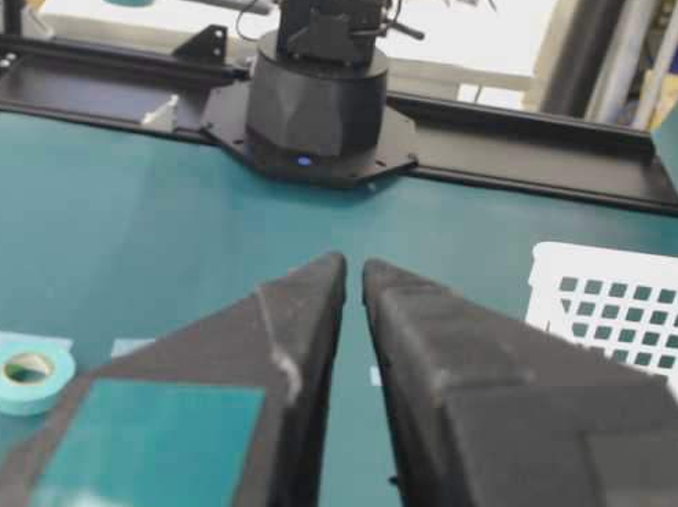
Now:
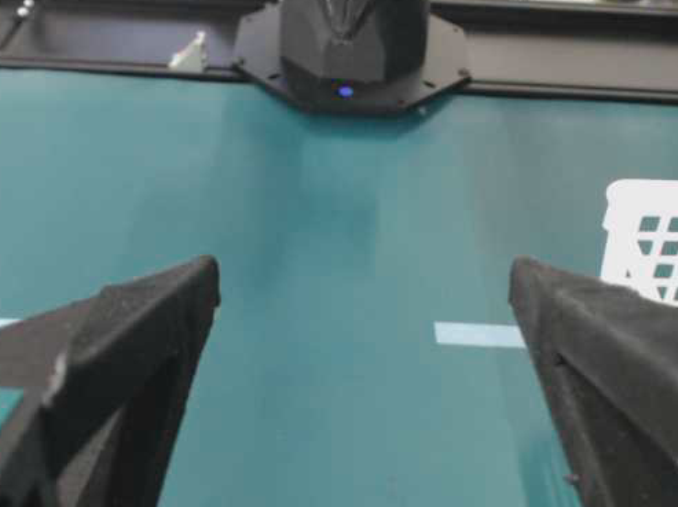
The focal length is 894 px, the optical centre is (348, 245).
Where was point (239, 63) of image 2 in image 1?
[207, 127]
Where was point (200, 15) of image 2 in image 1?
[173, 85]
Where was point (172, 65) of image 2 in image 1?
[145, 122]
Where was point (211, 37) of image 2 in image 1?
[181, 104]
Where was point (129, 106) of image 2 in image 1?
[101, 154]
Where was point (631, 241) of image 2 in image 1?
[552, 297]
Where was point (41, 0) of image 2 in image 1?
[23, 56]
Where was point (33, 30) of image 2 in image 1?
[11, 82]
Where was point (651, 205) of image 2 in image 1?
[571, 266]
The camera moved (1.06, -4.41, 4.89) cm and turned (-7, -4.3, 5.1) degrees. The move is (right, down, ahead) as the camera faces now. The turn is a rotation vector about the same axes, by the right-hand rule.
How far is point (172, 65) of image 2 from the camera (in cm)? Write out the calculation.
Same point in image 1: (145, 122)
Lens distortion: small
Without the rotation = (145, 122) rotated by (7, 4.3, -5.1) degrees = (196, 27)
Parallax in y = 27 - 65 = -38 px
Pixels from centre = 27 - 245 = -218 px
Depth = (focal length × move down - pixels from centre × move ahead) / parallax = (894 × (-4.41) - (-218) × 4.89) / (-38) = (-3942.54 - (-1066.02)) / (-38) = -2876.52 / (-38) = 75.7 cm
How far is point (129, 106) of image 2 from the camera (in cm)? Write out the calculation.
Same point in image 1: (101, 154)
Lens distortion: small
Without the rotation = (101, 154) rotated by (7, 4.3, -5.1) degrees = (156, 64)
Parallax in y = 64 - 106 = -42 px
Pixels from centre = 64 - 245 = -181 px
Depth = (focal length × move down - pixels from centre × move ahead) / parallax = (894 × (-4.41) - (-181) × 4.89) / (-42) = (-3942.54 - (-885.09)) / (-42) = -3057.45 / (-42) = 72.8 cm
